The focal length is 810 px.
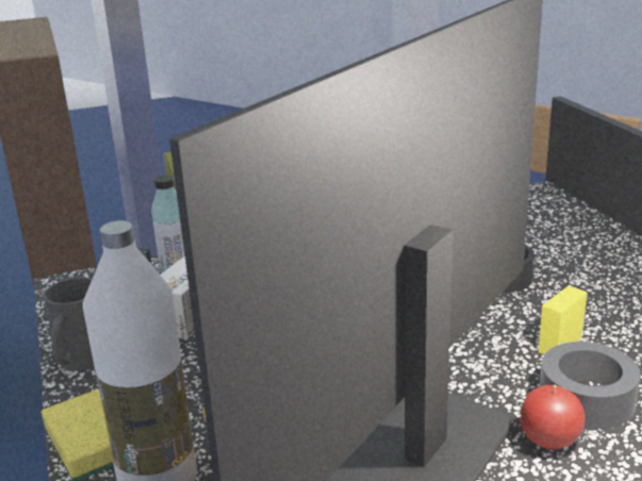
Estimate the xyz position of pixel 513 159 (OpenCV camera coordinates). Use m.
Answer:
(0.239, -0.101, 0.992)

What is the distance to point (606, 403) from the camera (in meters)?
0.94

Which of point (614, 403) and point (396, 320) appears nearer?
point (396, 320)

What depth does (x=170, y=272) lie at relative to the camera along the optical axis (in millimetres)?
1196

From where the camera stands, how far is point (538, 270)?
130.5 centimetres

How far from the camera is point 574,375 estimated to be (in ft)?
3.40

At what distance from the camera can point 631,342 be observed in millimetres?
1113

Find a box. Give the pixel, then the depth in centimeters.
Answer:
(562, 318), 106.0 centimeters

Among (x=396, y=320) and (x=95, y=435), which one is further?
(x=95, y=435)

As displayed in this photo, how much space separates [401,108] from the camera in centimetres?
72.7

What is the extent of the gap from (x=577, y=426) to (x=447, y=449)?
0.15 m

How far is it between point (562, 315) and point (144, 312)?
0.56m

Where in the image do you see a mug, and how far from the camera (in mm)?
(69,322), 1080 mm

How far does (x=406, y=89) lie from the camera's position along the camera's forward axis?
28.58 inches

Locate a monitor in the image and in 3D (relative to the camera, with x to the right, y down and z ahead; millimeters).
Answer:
(359, 272), at (35, 29, 730)

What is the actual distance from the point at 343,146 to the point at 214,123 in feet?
0.52

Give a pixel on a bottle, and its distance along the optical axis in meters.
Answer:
(166, 222), 1.295 meters

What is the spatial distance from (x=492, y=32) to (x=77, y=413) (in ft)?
2.14

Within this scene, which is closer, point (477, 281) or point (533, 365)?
point (477, 281)

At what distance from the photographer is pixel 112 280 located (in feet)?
2.56

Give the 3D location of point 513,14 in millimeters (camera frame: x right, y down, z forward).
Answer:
(215, -253, 891)
